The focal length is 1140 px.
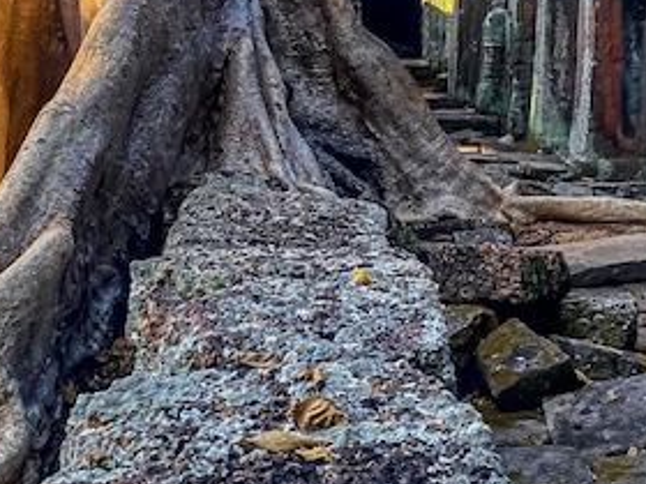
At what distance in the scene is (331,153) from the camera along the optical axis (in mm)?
5254

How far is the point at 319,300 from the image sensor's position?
2.36 meters

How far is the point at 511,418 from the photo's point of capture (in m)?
3.99

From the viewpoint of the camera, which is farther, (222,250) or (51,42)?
(51,42)

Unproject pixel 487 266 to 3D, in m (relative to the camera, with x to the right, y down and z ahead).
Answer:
(0.63, 0.09, 4.41)

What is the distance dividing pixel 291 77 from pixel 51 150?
221cm

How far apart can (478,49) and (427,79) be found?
6.87ft

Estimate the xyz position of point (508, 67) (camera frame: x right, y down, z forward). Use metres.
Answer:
(2.08, -1.95, 12.64)

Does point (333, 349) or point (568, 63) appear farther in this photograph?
point (568, 63)

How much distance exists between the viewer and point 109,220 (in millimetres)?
3523

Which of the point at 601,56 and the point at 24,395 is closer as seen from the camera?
the point at 24,395

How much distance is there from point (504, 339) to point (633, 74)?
5.74 meters

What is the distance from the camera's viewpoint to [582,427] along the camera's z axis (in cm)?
383

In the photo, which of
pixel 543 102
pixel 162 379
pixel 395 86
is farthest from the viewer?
pixel 543 102

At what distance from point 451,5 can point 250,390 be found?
537 inches

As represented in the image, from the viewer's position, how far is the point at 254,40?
445 cm

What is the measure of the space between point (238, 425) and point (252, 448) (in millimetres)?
86

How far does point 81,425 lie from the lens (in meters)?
1.82

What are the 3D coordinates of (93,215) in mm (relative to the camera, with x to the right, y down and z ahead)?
(-687, -81, 3410)

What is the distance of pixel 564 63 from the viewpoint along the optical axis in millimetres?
10829

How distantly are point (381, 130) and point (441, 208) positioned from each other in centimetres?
48

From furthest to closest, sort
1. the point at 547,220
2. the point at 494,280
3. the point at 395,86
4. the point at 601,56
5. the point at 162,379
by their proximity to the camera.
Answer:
the point at 601,56, the point at 547,220, the point at 395,86, the point at 494,280, the point at 162,379

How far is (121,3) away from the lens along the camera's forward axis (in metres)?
3.81
